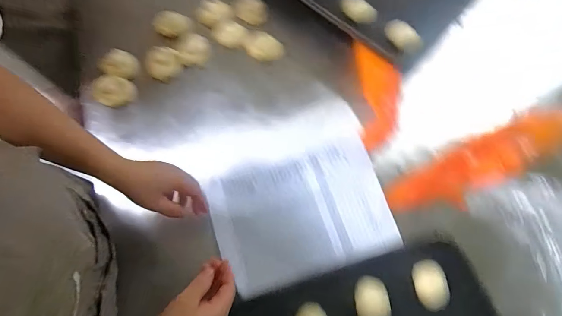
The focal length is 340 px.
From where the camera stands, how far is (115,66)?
646 mm

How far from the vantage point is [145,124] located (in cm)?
64.6

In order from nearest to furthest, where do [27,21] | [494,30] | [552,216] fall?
[552,216], [27,21], [494,30]

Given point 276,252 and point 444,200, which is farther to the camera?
point 444,200

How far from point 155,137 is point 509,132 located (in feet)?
2.161

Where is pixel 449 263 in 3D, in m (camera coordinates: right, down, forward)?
(0.318, 0.198, 0.640)

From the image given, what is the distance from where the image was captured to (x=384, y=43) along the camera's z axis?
682 mm

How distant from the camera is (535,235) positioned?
1.822 ft

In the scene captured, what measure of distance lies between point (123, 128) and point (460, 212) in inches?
25.11

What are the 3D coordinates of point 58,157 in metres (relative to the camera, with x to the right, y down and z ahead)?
(-0.269, 0.000, 0.412)

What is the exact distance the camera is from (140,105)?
641 millimetres

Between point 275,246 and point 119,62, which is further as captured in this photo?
point 119,62

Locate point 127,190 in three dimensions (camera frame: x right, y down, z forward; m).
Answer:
(-0.196, 0.042, 0.434)

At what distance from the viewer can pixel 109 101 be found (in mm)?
625

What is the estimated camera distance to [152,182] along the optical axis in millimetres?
441

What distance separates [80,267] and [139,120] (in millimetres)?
390

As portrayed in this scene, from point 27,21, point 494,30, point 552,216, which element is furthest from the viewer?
point 494,30

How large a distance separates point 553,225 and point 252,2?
26.89 inches

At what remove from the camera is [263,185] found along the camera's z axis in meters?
0.601

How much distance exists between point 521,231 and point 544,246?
0.037m

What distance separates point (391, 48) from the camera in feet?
2.224

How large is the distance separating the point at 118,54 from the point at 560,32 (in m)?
1.069
